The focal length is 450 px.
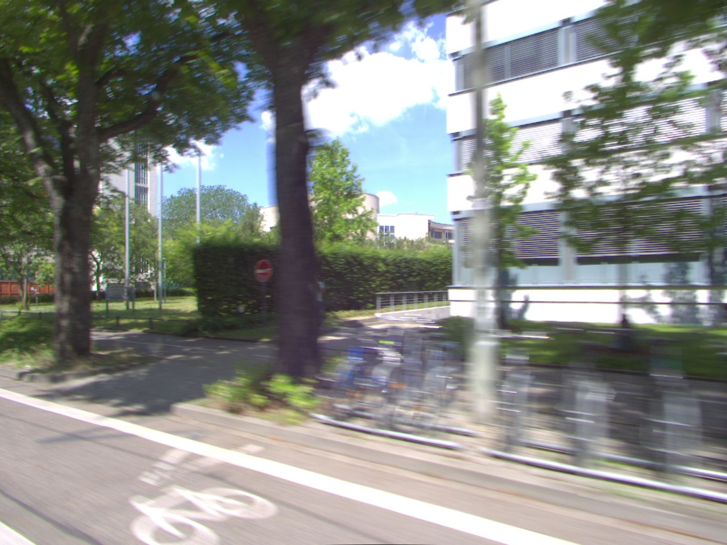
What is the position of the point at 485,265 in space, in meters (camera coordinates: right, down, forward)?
(1.31, -0.08, 4.74)

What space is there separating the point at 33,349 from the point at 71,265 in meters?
2.48

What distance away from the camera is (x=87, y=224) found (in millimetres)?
9384

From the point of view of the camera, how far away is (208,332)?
13.7 meters

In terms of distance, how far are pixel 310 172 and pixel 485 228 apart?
2.44m

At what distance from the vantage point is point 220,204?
5788 cm

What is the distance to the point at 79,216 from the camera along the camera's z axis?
9208 millimetres

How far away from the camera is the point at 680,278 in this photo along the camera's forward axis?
1346 centimetres

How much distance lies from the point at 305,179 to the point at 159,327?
12013 millimetres

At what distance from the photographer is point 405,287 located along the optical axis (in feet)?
81.3

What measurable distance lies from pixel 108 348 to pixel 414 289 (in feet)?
55.1

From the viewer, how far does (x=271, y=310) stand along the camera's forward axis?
16669 millimetres

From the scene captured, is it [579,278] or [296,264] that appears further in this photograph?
[579,278]

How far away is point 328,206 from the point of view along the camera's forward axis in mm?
32253

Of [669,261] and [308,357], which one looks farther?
[669,261]

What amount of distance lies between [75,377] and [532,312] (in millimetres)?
13644

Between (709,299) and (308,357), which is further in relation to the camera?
(709,299)

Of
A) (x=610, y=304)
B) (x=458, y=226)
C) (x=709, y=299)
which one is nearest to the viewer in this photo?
(x=709, y=299)

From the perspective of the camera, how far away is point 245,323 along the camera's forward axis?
48.8 ft

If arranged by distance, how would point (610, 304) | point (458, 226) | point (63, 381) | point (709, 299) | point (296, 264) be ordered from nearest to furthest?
point (296, 264)
point (63, 381)
point (709, 299)
point (610, 304)
point (458, 226)

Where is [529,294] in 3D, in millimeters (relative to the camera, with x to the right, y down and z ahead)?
(5982, 747, 15872)

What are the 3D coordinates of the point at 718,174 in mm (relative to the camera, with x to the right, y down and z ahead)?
(7125, -1886, 8743)

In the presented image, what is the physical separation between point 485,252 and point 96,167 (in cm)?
847
